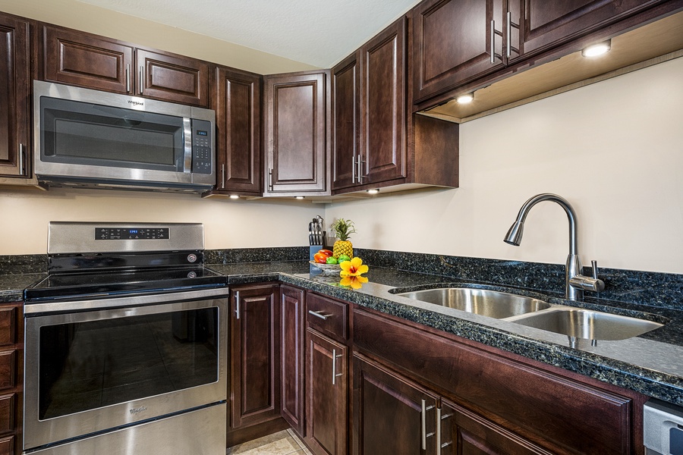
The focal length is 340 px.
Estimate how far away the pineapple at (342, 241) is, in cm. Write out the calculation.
Endpoints: (339, 218), (339, 258)
Real size ≈ 24.7 cm
Size in the image = 258 - 218 = 40 px
Distance = focal length × real size / size in the image = 340 × 24.7 / 40 = 209.9 cm
